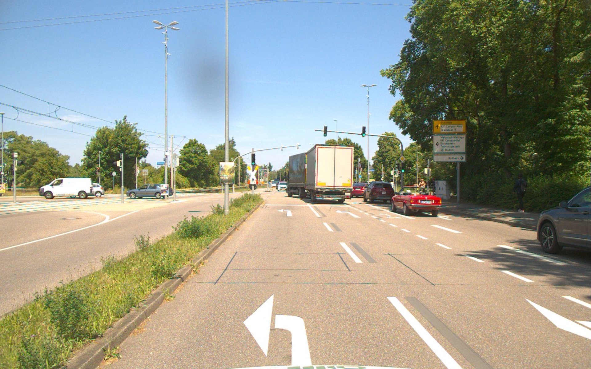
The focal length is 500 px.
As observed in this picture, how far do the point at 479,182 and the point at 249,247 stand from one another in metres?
24.8

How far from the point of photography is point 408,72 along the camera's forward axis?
3134 centimetres

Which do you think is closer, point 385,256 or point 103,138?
point 385,256

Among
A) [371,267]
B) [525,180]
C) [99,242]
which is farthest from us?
[525,180]

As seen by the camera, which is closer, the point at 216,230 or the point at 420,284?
the point at 420,284

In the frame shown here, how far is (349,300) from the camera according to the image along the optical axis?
660cm

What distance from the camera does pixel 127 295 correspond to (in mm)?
5887

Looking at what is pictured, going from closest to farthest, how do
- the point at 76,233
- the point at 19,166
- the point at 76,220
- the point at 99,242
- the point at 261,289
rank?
1. the point at 261,289
2. the point at 99,242
3. the point at 76,233
4. the point at 76,220
5. the point at 19,166

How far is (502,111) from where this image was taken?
3080 cm

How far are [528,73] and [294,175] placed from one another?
20619mm

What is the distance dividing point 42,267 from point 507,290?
7.88 m

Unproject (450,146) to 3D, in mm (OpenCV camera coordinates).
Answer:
(10346, -2284, 34241)

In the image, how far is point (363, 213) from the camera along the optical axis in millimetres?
24223

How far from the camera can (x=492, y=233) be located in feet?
50.8

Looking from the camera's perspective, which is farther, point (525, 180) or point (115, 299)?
point (525, 180)

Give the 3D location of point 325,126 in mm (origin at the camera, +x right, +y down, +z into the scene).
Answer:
(2102, -4328, 41236)

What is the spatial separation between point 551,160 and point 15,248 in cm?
2408

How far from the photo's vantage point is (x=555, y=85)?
2506 centimetres

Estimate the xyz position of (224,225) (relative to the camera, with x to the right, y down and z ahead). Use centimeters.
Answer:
(-228, 126, 1491)

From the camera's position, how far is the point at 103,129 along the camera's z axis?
67.6 metres

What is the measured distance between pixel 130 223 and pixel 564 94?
21058 mm

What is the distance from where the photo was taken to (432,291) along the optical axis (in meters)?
7.10

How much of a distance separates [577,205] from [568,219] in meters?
0.41
